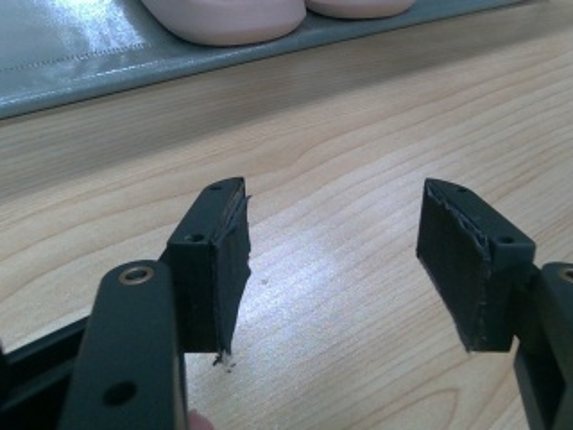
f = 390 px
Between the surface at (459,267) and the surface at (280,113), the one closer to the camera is the surface at (459,267).
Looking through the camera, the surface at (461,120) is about 234 millimetres away.
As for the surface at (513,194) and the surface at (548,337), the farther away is the surface at (513,194).
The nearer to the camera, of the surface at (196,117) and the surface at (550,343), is the surface at (550,343).
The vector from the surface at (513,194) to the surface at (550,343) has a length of 167 millimetres.
